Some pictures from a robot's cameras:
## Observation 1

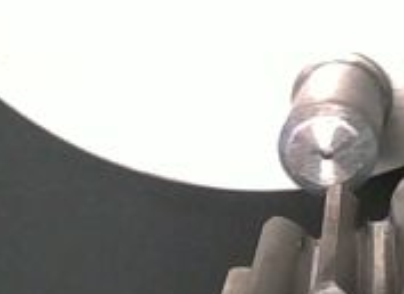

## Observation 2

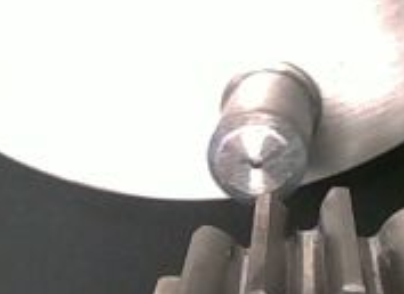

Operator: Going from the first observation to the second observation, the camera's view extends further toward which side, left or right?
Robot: right
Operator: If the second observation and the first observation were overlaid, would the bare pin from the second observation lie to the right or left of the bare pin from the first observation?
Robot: left
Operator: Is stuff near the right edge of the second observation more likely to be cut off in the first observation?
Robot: yes
